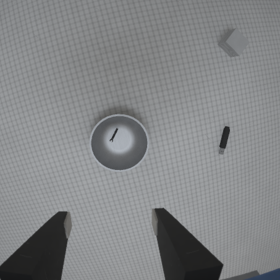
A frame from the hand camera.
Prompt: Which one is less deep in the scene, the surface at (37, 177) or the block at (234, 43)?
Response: block at (234, 43)

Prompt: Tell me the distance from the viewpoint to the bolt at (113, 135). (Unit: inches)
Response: 14.7

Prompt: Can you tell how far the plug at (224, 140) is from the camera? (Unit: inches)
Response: 15.5

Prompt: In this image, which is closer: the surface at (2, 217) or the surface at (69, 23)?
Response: surface at (69, 23)

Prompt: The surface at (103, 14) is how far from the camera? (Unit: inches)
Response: 13.0

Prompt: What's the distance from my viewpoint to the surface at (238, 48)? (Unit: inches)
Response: 13.1

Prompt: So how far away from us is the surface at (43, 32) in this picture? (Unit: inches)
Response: 12.8

